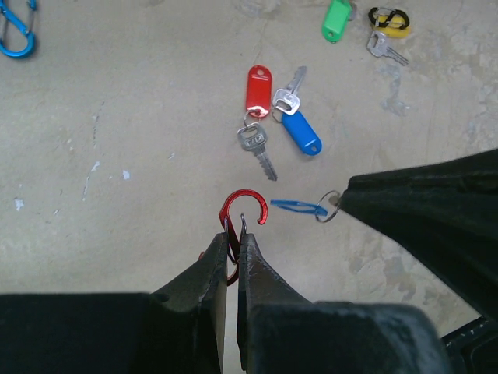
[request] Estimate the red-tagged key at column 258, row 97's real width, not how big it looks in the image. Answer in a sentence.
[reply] My estimate is 0.8 inches.
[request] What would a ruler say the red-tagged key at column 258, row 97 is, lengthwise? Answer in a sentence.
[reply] That's around 1.9 inches.
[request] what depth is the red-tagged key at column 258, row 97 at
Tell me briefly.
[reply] Looks like 10.4 inches.
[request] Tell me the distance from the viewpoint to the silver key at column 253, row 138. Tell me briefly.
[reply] Around 10.3 inches.
